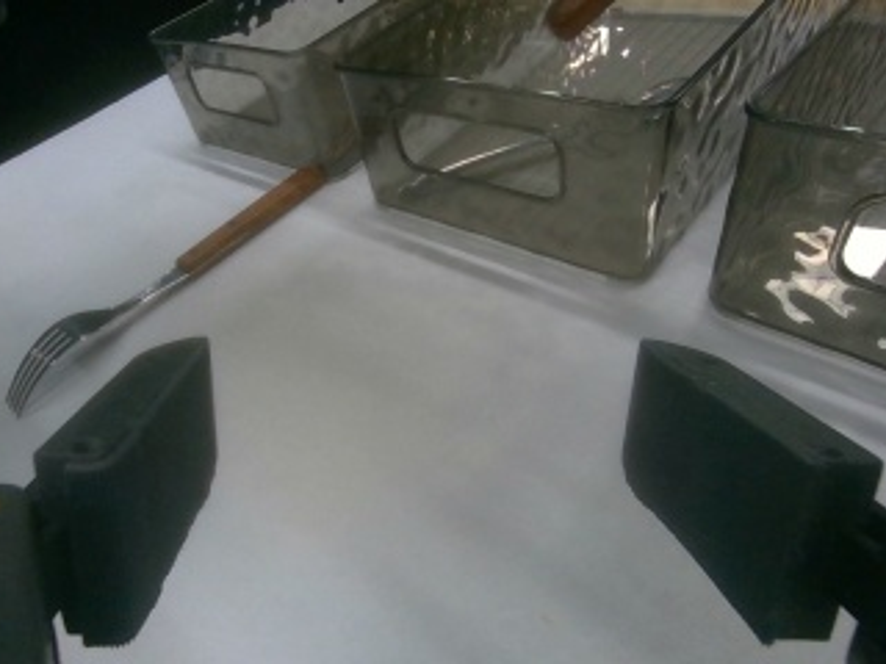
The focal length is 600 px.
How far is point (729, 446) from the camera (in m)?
0.075
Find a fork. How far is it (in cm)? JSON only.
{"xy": [78, 327], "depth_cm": 28.5}
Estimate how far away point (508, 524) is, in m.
0.186
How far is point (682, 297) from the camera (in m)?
0.232
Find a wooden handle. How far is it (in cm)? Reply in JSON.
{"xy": [294, 189], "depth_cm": 34.1}
